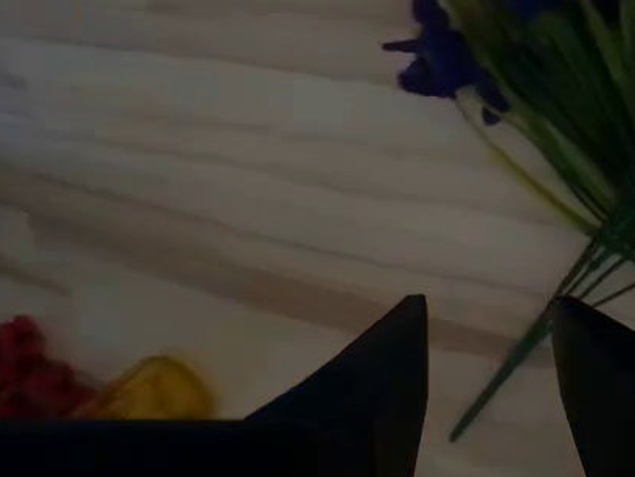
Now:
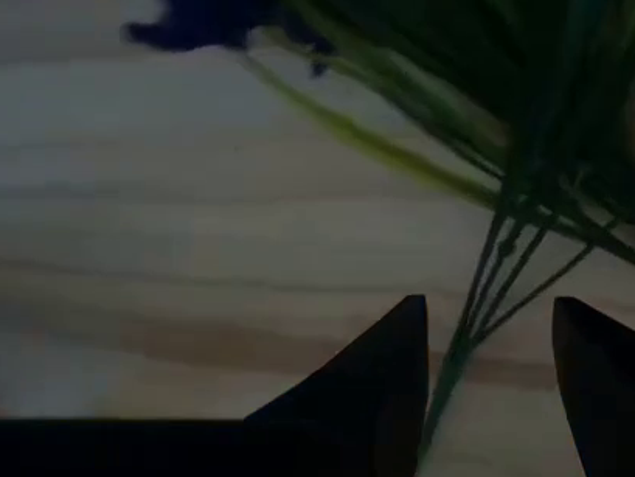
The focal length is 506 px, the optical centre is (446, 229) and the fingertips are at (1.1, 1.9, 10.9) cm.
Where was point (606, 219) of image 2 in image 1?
out of view
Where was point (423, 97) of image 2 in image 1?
[563, 155]
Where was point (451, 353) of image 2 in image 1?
[524, 339]
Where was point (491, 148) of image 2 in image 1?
[601, 198]
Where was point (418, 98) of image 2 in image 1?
[560, 156]
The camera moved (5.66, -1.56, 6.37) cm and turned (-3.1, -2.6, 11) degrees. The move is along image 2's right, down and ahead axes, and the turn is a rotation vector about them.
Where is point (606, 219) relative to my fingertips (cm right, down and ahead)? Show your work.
Same point in image 1: out of view, so can't triangulate
Depth ≈ 14.1 cm
Right of the camera = (x - centre x) * depth / focal length = (606 - 446) * 14.1 / 506 = 4.5 cm
Down from the camera = (y - centre y) * depth / focal length = (219 - 229) * 14.1 / 506 = -0.3 cm
From the fingertips = (right, down, depth) - fingertips = (4.5, -0.3, 14.1) - (1.1, 1.9, 10.9) = (3.4, -2.2, 3.2) cm
Between the fingers? no
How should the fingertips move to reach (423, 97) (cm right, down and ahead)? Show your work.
Same point in image 1: (563, 155)
Lens distortion: small
Corrected for the turn = (563, 155) rotated by (3.1, 2.6, -11) degrees = (569, 102)
Disparity in x = 569 - 423 = 146 px
Pixels from centre = 569 - 446 = 123 px
Depth = (focal length * move right - pixels from centre * move ahead) / disparity = (506 * 5.66 - 123 * 6.37) / 146 = (2863.96 - 783.51) / 146 = 2080.45 / 146 = 14.2 cm
Right of the camera = (x - centre x) * depth / focal length = (423 - 446) * 14.2 / 506 = -0.6 cm
Down from the camera = (y - centre y) * depth / focal length = (97 - 229) * 14.2 / 506 = -3.7 cm
From the fingertips = (right, down, depth) - fingertips = (-0.6, -3.7, 14.2) - (1.1, 1.9, 10.9) = (-1.7, -5.6, 3.3) cm
Between the fingers? no
